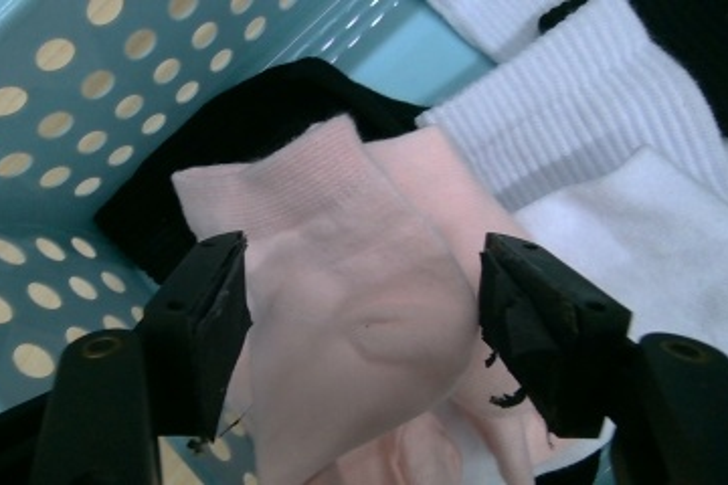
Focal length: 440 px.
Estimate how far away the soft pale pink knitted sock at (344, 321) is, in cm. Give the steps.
Real span ≈ 7.4 cm
Endpoints: (284, 147), (383, 434)
Span in the image = √((383 − 284)² + (434 − 147)²) = 304 px
Distance from the camera = focal length × real span ÷ span in the image = 440 × 7.4 ÷ 304 = 10.7 cm
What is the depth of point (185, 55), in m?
0.127
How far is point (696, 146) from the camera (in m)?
0.128
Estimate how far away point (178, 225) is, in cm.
15.3
